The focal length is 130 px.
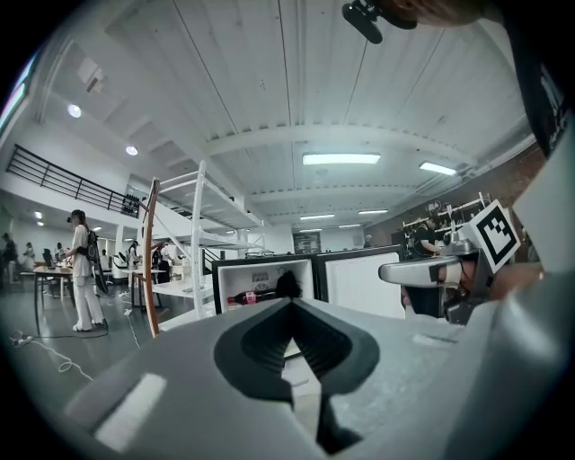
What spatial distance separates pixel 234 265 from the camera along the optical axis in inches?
18.16

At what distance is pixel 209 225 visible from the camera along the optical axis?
4.38 m

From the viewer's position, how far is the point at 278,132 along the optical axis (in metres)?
1.54

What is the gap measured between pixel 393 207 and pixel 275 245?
4.56 meters

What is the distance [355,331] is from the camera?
50mm

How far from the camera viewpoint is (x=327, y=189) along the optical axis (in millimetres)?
3329

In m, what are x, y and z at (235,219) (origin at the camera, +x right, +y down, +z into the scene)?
(-0.805, -0.180, 1.995)

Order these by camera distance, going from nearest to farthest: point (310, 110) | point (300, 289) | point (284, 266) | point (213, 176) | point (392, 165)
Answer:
point (300, 289) → point (284, 266) → point (310, 110) → point (213, 176) → point (392, 165)

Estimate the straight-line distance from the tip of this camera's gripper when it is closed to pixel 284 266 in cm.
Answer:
64.6

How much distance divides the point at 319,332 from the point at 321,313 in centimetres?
1.3

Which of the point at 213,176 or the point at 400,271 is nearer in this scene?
the point at 400,271

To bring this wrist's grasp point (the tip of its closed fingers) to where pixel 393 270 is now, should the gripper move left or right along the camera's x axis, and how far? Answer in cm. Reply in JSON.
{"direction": "right", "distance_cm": 12.3}

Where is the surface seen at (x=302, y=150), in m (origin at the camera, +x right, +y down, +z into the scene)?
(0.226, -1.313, 1.997)

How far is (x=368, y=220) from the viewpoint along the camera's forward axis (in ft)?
14.79

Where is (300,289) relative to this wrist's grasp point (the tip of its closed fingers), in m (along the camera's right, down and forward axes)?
(0.052, 0.235, 0.524)

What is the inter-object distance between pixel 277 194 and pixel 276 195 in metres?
0.03

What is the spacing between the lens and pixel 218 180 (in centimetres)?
216.3

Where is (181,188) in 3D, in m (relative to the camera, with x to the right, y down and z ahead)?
(-0.911, -0.371, 0.958)

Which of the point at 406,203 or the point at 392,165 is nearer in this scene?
the point at 392,165

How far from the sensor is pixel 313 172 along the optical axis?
262.8 cm

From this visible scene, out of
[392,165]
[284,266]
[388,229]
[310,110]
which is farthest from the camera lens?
[388,229]

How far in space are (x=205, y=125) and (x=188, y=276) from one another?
421.8 centimetres

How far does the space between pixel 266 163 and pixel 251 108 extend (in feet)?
3.60

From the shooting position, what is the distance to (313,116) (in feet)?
4.50

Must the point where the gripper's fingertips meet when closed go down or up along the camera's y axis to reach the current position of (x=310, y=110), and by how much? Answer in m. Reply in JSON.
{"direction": "up", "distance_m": 1.497}

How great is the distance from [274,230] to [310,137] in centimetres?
372.0

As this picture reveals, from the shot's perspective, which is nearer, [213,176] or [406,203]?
[213,176]
